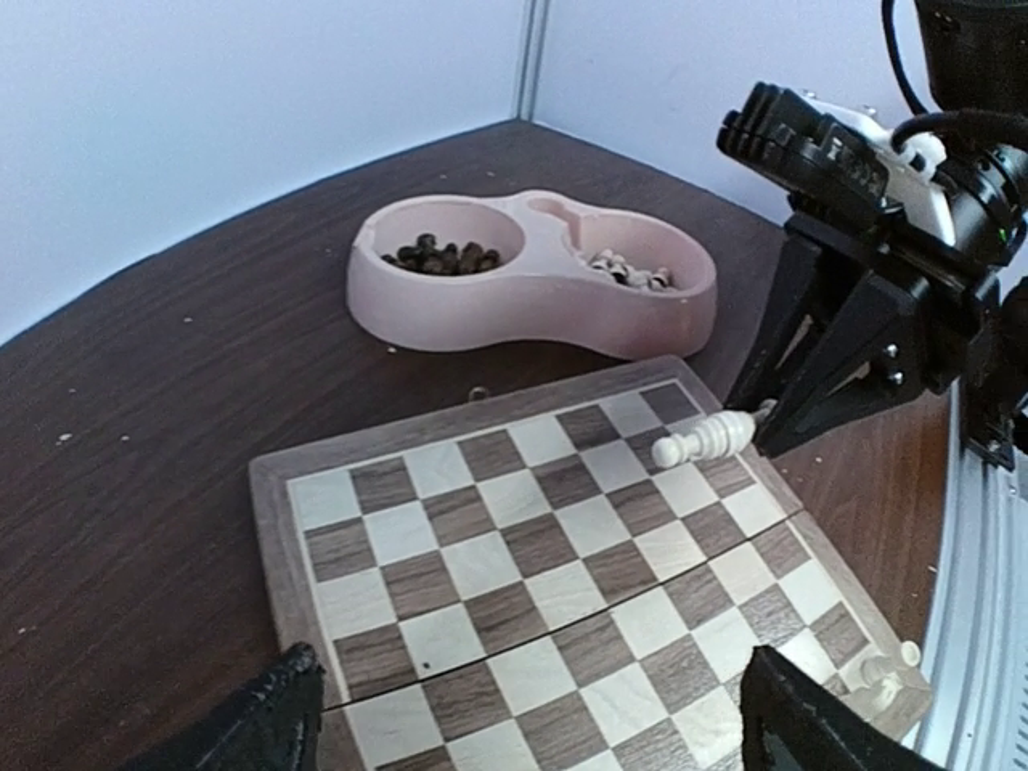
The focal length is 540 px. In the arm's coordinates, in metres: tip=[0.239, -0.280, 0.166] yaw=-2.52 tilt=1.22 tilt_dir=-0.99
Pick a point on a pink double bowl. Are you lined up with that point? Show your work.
Pink double bowl: pixel (543, 296)
Going straight down, the gripper lands at: (496, 764)
Error right in the image ≈ 0.020 m
Error up in the image ≈ 0.296 m
Image right, in the arm's axes = (cos(yaw), sin(yaw)) = (cos(-2.52), sin(-2.52)) = (-0.813, -0.582)
Image up, in the arm's axes = (-sin(yaw), cos(yaw)) = (0.582, -0.813)
Move = error right · image right + error up · image up = 0.020 · (-0.813, -0.582) + 0.296 · (0.582, -0.813) = (0.156, -0.252) m
Goal = tip + move = (0.239, -0.280) + (0.156, -0.252) = (0.395, -0.532) m
Length of the move = √(0.156² + (-0.252)²) = 0.296 m
Lined up (within 0.02 m)? 0.296 ≥ 0.02, so no
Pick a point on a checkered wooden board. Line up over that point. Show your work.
Checkered wooden board: pixel (519, 595)
Going straight down, the gripper lands at: (496, 764)
Error right in the image ≈ 0.008 m
Error up in the image ≈ 0.079 m
Image right, in the arm's axes = (cos(yaw), sin(yaw)) = (cos(-2.52), sin(-2.52)) = (-0.813, -0.582)
Image up, in the arm's axes = (-sin(yaw), cos(yaw)) = (0.582, -0.813)
Move = error right · image right + error up · image up = 0.008 · (-0.813, -0.582) + 0.079 · (0.582, -0.813) = (0.039, -0.069) m
Goal = tip + move = (0.239, -0.280) + (0.039, -0.069) = (0.278, -0.349) m
Length of the move = √(0.039² + (-0.069)²) = 0.079 m
Lined up to begin with (within 0.02 m)? 0.079 ≥ 0.02, so no
